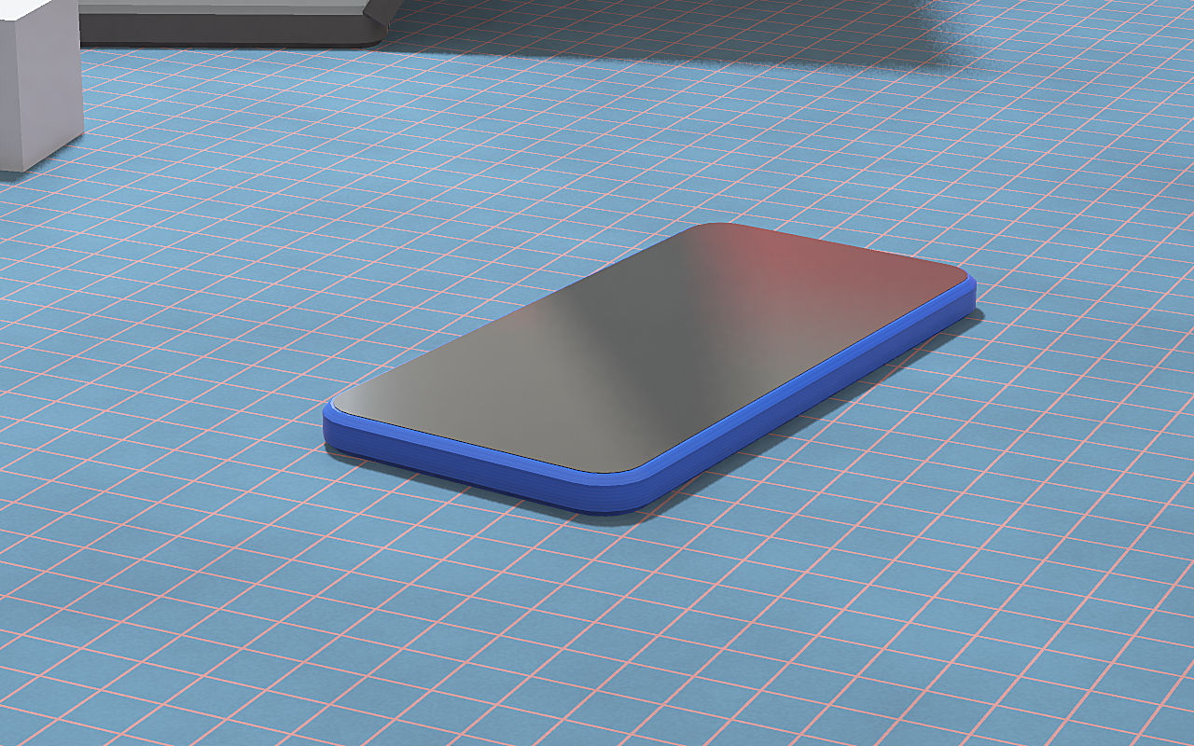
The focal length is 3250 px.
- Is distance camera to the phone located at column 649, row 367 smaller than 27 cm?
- no
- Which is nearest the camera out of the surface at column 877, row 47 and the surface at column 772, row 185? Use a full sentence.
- Between the surface at column 877, row 47 and the surface at column 772, row 185, the one that comes first in depth is the surface at column 772, row 185.
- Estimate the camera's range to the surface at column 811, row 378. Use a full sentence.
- The z-distance from the camera to the surface at column 811, row 378 is 63.0 cm.
